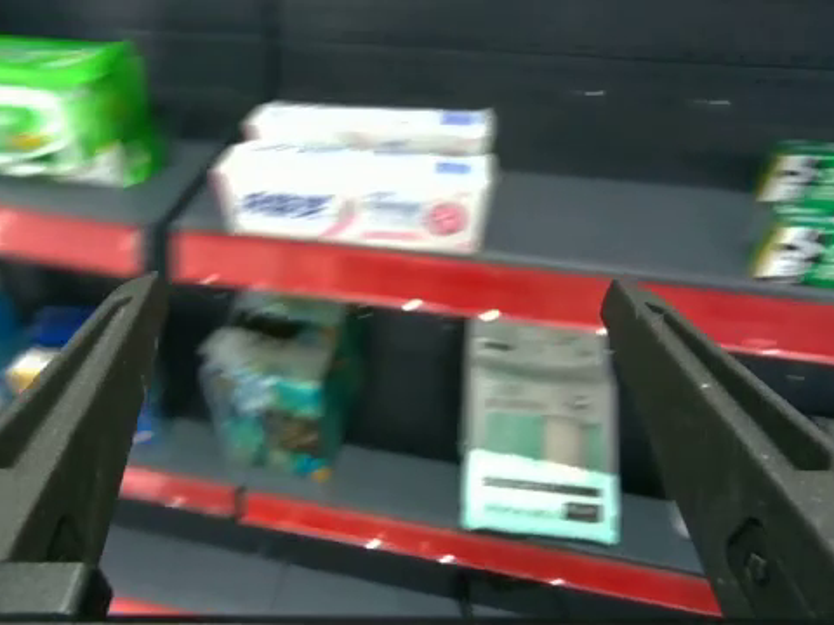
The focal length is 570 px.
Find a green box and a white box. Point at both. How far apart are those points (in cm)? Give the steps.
Green box: at (30, 105), depth ≈ 41.7 cm
White box: at (424, 131), depth ≈ 42.9 cm
Gap in the image plane ≈ 29.3 cm
Depth gap = 42.9 − 41.7 = 1.2 cm
Distance = √(gap in the image plane² + depth gap²) = √(29.3² + 1.2²) = 29.3 cm
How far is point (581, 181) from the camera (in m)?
0.478
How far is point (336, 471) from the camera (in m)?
0.693
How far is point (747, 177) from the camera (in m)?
0.482
